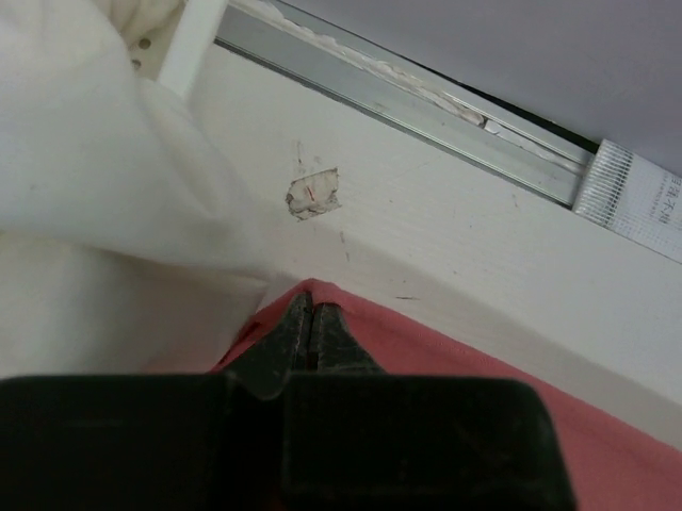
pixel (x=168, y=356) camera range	12.6 cm
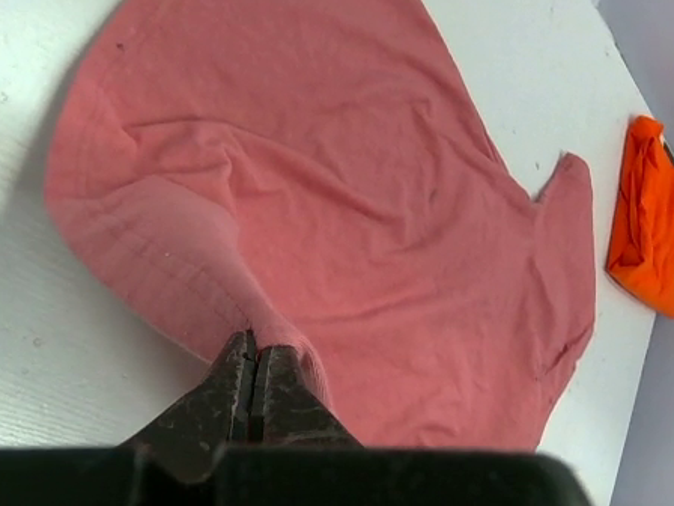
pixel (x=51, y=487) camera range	3.2 cm
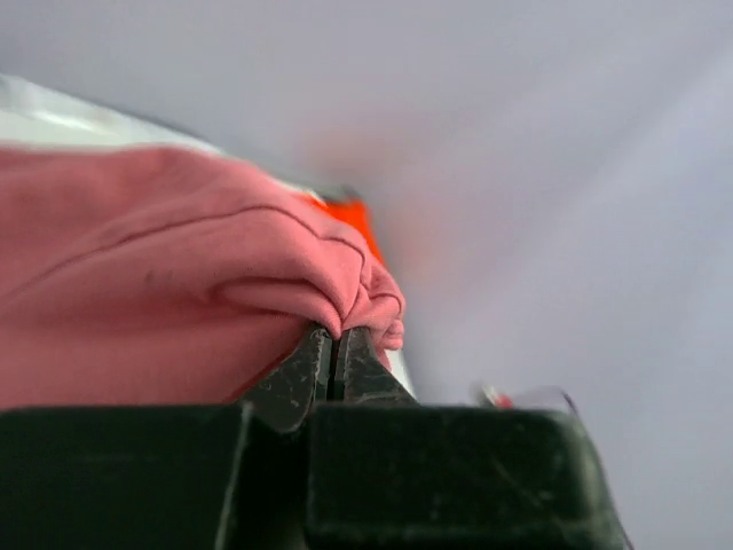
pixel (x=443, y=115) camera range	86.0 cm
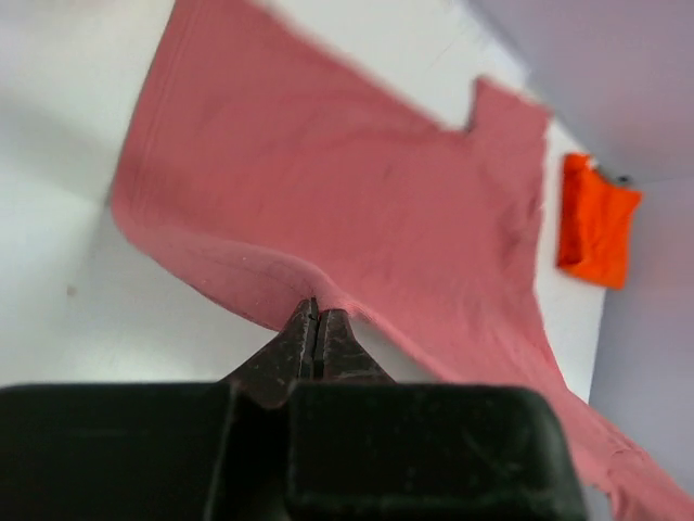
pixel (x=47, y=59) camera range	32.4 cm
